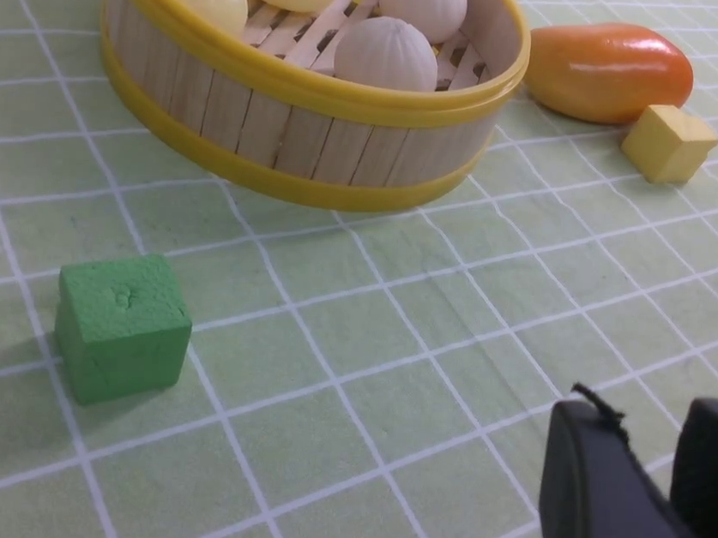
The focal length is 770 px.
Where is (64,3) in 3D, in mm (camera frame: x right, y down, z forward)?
(-157, -142, 411)

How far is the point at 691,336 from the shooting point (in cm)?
39.2

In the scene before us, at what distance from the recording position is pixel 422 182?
15.01 inches

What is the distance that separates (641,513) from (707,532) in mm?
23

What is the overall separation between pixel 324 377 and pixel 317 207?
0.098 meters

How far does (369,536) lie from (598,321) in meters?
0.173

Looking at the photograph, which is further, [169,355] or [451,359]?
[451,359]

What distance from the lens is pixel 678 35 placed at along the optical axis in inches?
26.92

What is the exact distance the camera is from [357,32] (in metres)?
0.379

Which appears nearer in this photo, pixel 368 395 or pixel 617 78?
pixel 368 395

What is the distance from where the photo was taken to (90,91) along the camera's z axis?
1.208 ft

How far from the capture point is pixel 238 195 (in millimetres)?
353

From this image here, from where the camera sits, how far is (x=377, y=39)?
0.373 m

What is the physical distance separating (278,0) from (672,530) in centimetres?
39.3

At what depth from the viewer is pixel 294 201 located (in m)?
0.362

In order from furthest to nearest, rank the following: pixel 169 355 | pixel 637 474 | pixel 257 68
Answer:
pixel 257 68
pixel 169 355
pixel 637 474

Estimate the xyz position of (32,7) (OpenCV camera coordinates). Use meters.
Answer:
(-0.169, -0.136, 0.399)

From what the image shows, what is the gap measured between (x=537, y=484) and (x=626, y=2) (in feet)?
1.781

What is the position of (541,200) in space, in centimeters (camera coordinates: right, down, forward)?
(10.1, -3.8, 43.3)

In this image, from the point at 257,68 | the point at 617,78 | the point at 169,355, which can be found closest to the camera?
the point at 169,355

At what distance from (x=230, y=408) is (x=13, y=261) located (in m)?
0.099

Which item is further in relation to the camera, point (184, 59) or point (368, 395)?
point (184, 59)

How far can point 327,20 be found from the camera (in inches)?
17.49
